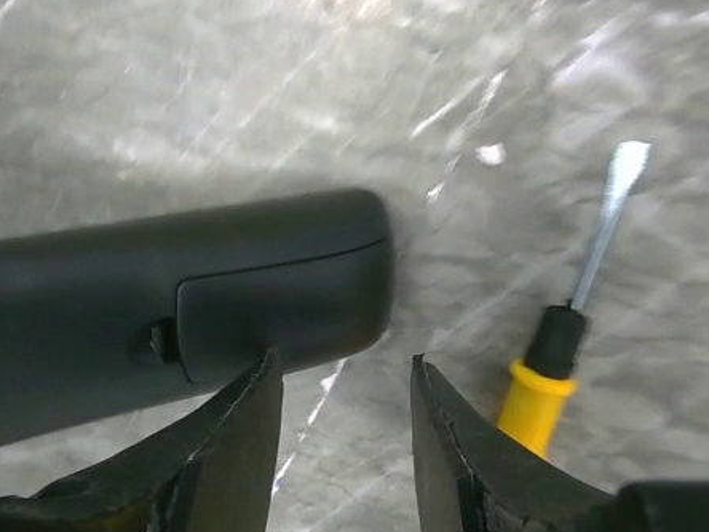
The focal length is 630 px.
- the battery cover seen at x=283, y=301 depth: 0.152 meters
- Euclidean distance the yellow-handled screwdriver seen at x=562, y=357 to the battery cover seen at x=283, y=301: 0.081 meters
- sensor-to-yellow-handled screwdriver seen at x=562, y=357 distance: 0.174 meters
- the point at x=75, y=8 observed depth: 0.177 meters
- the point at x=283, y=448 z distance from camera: 0.205 meters
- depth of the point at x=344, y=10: 0.172 meters
